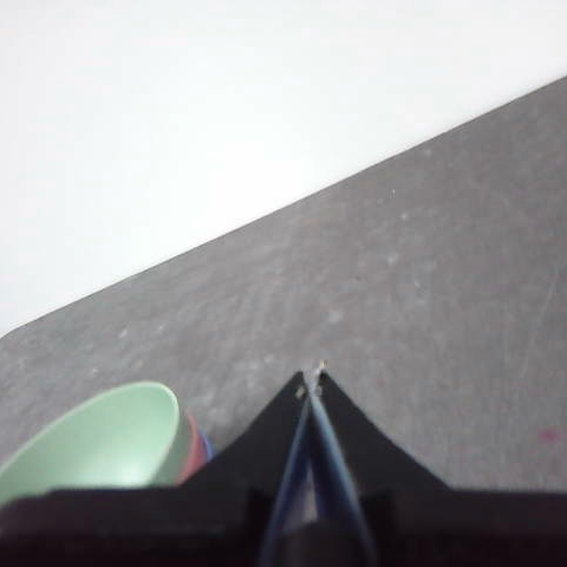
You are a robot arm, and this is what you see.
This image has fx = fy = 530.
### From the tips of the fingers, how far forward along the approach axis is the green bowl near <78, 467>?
It's 198 mm.

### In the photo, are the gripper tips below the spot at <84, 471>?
No.

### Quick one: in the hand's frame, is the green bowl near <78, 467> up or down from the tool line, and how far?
Move 193 mm down.

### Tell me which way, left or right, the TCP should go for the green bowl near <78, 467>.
The green bowl near <78, 467>? left.

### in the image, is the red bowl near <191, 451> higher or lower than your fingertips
In the image, the red bowl near <191, 451> appears lower than the fingertips.

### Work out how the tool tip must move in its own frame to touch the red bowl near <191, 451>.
Move 69 mm left, 134 mm down and 141 mm forward.

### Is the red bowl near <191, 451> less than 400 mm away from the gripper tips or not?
yes

